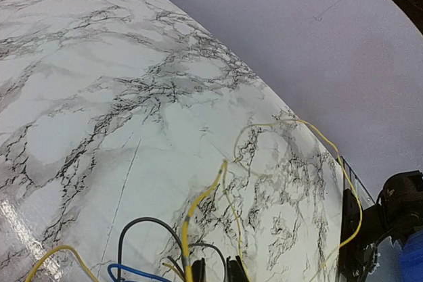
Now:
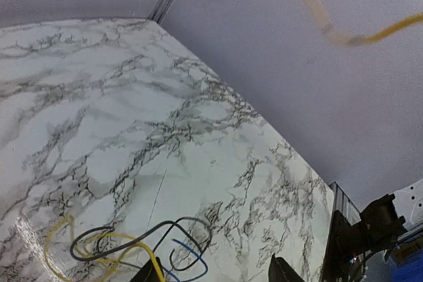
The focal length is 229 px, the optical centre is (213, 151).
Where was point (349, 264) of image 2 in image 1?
[363, 252]
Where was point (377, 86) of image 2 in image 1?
[392, 50]
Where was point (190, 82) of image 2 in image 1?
[175, 35]
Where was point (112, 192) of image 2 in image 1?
[60, 176]
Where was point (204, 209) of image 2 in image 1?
[194, 195]
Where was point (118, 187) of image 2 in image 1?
[68, 169]
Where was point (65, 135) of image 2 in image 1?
[3, 100]
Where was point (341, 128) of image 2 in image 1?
[351, 95]
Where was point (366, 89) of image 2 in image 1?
[380, 53]
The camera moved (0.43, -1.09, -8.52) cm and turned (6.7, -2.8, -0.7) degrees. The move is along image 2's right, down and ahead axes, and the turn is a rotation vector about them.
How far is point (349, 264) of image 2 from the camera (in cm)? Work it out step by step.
Match in image 1: (363, 252)
Lens distortion: too large to triangulate
Estimated depth ≈ 36.5 cm
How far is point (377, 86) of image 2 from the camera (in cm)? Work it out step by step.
Match in image 1: (392, 50)
Lens distortion: too large to triangulate
Estimated depth ≈ 42.3 cm
